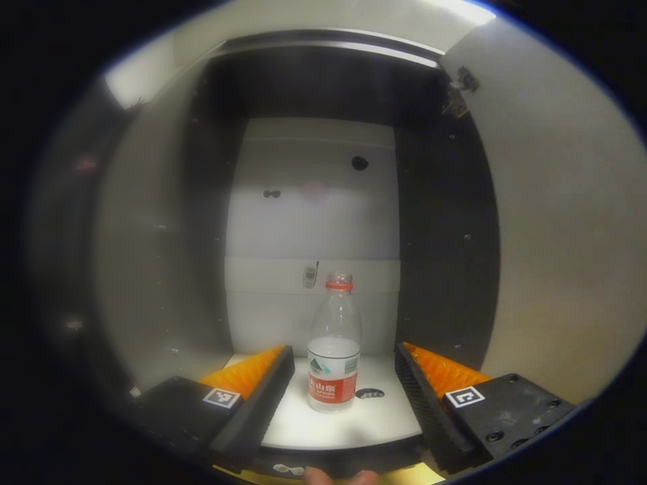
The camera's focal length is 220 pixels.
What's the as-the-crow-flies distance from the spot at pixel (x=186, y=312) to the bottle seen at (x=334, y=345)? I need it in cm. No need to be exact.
20 cm.
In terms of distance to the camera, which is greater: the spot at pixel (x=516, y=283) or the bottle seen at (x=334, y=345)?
The bottle seen at (x=334, y=345).
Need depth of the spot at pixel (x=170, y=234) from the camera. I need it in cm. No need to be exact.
21 cm.
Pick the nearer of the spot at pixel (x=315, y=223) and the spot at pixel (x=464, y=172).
The spot at pixel (x=464, y=172).
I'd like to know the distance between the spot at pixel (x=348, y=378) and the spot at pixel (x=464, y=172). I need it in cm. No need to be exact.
31 cm.
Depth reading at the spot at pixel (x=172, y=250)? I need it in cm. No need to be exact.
21 cm.
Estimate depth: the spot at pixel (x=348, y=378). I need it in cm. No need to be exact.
21 cm.
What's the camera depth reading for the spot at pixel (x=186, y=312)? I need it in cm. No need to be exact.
23 cm.
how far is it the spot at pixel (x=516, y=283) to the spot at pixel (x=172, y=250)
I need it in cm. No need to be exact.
35 cm.
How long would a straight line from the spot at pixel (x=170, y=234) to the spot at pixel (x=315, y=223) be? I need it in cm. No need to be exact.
25 cm.
